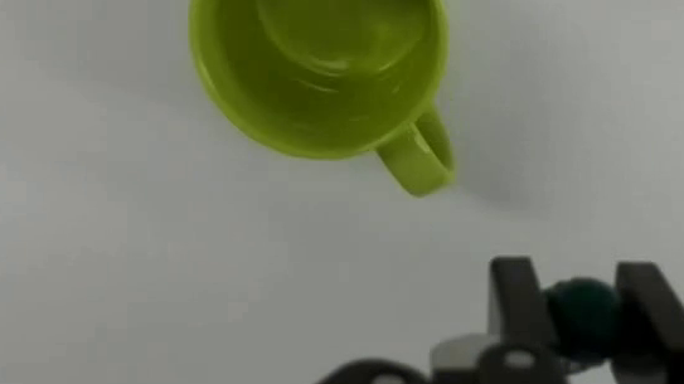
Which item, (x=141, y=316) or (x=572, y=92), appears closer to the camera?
(x=572, y=92)

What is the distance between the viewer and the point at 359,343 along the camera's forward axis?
17.70 inches

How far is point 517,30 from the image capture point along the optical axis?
385 mm

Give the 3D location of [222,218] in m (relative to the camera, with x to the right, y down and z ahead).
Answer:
(-0.055, 0.012, 0.432)

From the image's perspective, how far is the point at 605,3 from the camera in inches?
14.87

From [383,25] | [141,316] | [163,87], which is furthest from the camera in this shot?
[141,316]

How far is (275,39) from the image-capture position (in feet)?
1.27

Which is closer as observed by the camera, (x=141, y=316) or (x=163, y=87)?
(x=163, y=87)

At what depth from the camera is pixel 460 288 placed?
43.4cm

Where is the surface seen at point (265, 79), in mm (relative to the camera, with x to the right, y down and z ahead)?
(-29, -43, 358)

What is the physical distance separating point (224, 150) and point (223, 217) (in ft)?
0.11

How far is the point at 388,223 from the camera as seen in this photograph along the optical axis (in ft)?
1.39

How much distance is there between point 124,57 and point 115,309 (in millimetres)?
125

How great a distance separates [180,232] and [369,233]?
0.289 feet

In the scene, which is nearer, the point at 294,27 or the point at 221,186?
the point at 294,27

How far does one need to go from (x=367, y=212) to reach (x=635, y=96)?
0.13 meters

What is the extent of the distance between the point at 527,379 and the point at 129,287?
0.35 meters

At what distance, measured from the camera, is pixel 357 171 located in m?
0.42

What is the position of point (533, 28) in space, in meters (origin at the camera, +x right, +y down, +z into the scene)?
(0.081, -0.069, 0.385)

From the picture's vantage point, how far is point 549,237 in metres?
0.42

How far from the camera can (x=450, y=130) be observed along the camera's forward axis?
0.41 metres

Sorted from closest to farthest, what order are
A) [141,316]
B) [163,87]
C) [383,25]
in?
[383,25] < [163,87] < [141,316]

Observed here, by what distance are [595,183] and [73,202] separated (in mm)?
239
